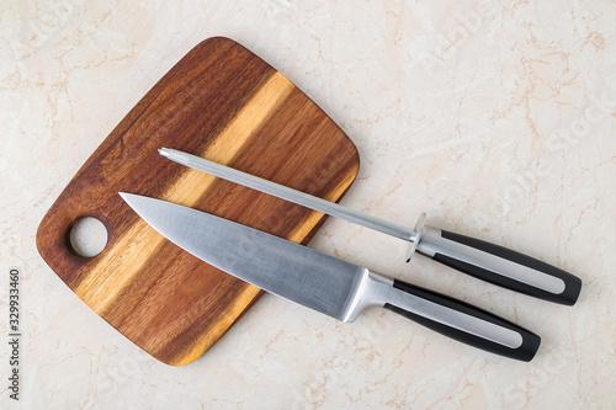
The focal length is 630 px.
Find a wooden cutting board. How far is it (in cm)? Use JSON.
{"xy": [214, 131], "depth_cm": 45.4}
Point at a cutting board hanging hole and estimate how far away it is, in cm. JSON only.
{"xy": [88, 237], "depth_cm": 47.3}
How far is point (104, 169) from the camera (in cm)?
45.1
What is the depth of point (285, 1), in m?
0.482
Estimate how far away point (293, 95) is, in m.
0.455
